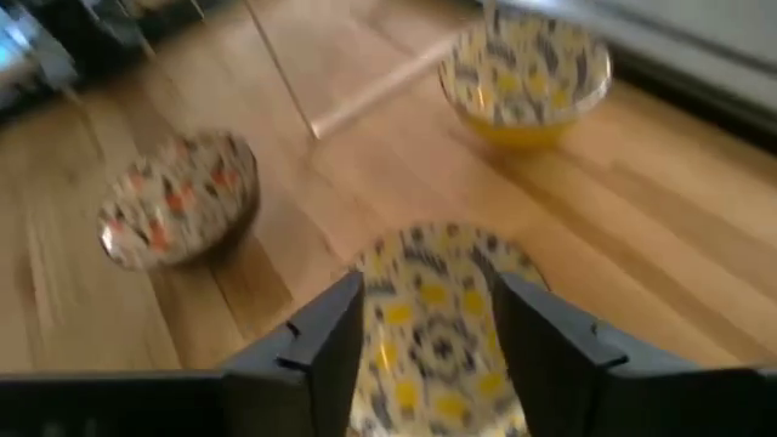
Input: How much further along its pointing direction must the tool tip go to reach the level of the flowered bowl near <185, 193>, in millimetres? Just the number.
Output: 220
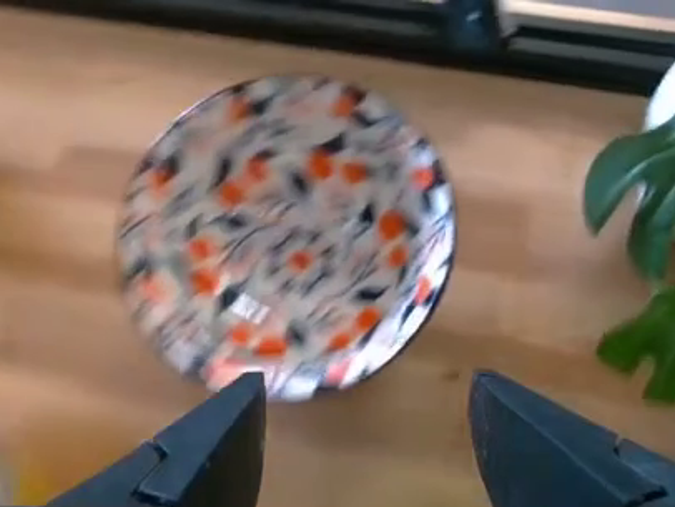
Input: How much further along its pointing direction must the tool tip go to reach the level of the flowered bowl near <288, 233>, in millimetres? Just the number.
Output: 112
